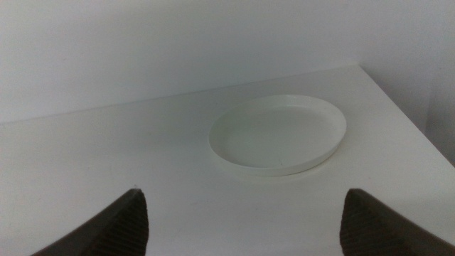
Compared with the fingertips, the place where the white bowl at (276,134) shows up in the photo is higher.
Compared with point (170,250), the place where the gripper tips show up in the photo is higher.
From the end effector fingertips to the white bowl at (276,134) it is 13.4 in.
